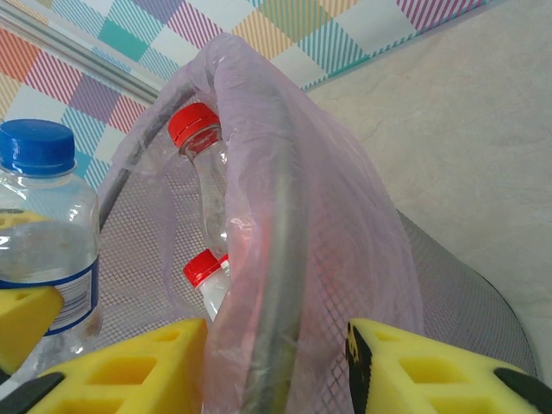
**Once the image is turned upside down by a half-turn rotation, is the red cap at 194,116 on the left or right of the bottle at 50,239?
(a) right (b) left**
b

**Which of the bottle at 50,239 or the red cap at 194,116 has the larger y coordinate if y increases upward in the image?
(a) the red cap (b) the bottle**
a

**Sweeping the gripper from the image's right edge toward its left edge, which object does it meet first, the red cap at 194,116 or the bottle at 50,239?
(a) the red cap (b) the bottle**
a

